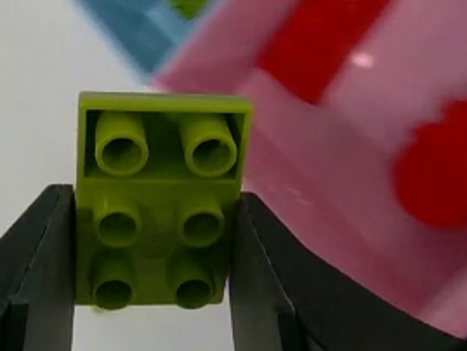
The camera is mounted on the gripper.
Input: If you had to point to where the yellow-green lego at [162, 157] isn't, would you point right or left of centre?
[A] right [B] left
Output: [A] right
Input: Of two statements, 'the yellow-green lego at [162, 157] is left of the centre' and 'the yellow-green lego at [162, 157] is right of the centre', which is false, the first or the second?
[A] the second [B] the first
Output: [A] the second
